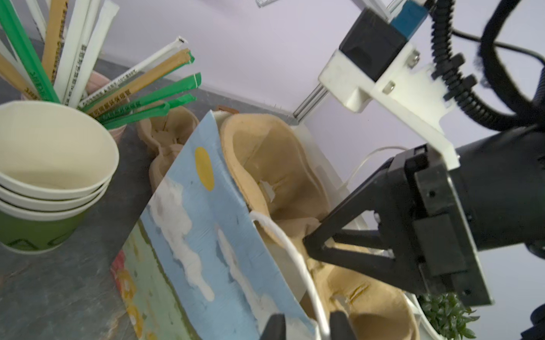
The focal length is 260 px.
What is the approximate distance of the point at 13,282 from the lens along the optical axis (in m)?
0.288

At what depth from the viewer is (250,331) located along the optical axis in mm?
177

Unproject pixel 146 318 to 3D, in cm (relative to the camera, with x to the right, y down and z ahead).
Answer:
(-13.2, 14.9, 28.6)

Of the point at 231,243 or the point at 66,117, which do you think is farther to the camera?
the point at 66,117

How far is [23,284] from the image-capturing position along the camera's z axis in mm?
291

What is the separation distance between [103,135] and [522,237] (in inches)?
13.10

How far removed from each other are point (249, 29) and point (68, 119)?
470mm

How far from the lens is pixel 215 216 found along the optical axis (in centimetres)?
19.0

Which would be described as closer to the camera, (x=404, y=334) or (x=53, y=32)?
(x=404, y=334)

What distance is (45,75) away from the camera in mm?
257

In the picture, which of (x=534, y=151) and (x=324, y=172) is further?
(x=324, y=172)

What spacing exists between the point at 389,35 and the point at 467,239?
0.103 m

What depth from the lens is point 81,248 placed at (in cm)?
33.6

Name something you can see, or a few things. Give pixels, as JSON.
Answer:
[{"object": "white cord handle", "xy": [304, 271]}]

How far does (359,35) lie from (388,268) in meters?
0.126

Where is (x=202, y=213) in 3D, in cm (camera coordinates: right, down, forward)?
(-5.2, 3.1, 20.2)

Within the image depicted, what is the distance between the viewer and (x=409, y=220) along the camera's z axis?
126 mm

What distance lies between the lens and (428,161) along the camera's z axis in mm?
127
